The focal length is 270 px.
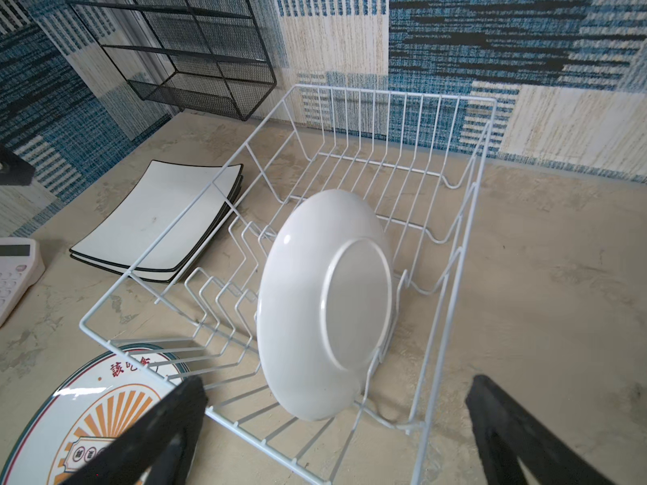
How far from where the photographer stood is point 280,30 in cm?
52.1

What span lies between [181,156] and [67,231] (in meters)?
0.257

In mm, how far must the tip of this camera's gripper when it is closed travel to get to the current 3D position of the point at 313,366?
123

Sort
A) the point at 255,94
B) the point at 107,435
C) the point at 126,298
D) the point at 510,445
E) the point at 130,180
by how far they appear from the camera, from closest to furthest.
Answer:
1. the point at 510,445
2. the point at 107,435
3. the point at 126,298
4. the point at 255,94
5. the point at 130,180

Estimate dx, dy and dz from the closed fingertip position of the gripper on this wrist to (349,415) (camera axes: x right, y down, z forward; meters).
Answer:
(0.025, 0.124, 0.198)

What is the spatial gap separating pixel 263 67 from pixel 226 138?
0.176m

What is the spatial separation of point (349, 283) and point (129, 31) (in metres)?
0.840

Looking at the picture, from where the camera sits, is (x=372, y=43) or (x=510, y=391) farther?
(x=372, y=43)

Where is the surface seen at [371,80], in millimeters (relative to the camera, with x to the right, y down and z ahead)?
(90, -284, 504)

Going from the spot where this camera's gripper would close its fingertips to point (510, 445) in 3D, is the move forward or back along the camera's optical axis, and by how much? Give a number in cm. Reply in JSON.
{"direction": "back", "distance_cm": 2.4}

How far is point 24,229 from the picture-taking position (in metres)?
0.632

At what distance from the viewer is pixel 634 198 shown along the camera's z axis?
365 millimetres

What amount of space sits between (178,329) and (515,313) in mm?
441

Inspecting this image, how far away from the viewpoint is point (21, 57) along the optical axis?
1.840ft

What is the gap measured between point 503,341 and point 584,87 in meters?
0.352

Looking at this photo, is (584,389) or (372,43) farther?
(372,43)

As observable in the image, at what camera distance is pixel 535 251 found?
351mm

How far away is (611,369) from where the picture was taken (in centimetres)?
26.7

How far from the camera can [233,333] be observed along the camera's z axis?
372 mm

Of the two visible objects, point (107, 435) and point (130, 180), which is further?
point (130, 180)

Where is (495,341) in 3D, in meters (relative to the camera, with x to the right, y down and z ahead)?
(0.197, 0.106, 0.303)

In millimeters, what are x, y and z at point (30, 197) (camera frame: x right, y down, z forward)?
(-635, -93, 626)

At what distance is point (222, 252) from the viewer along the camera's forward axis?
457 mm

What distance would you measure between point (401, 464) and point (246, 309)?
0.250 m

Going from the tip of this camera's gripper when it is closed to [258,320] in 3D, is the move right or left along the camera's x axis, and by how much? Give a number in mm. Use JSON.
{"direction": "left", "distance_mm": 49}

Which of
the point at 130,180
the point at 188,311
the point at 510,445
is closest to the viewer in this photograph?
the point at 510,445

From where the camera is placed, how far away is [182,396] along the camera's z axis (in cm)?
8.7
